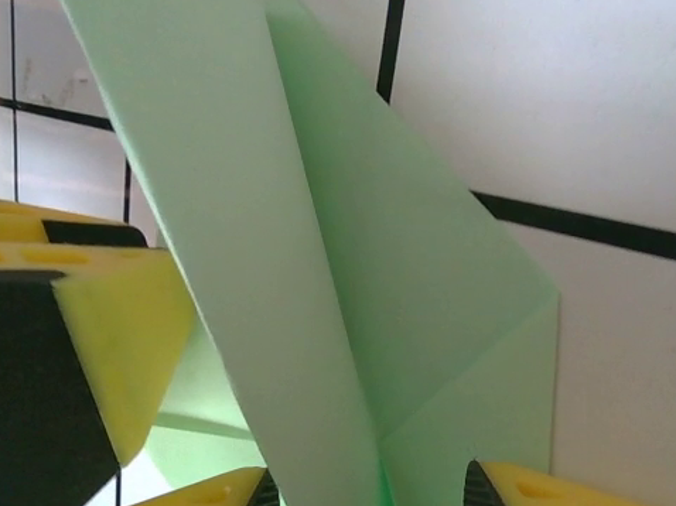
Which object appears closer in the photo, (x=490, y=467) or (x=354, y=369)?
(x=490, y=467)

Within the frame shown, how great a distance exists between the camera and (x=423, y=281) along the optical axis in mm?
107

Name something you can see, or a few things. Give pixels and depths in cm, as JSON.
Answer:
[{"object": "folded paper", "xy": [333, 225], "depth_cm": 12.2}]

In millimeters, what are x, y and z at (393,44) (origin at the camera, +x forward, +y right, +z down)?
(108, 11, -40)

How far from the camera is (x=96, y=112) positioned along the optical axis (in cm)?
19.4

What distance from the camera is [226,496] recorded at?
0.077 metres

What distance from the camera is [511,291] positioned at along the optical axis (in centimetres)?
9.4

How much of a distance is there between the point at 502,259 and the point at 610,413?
30 millimetres

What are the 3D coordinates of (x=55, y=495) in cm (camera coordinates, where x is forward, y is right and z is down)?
(8.7, -4.5, 3.8)

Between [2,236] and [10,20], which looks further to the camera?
[10,20]

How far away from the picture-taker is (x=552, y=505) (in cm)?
7.0

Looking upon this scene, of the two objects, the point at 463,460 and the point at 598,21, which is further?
the point at 463,460

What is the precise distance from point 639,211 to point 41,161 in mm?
223

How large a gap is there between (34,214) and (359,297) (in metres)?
0.075

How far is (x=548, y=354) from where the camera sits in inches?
3.56

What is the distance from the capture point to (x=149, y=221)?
175mm

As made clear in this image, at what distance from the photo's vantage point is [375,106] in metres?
0.112

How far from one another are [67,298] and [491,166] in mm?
70
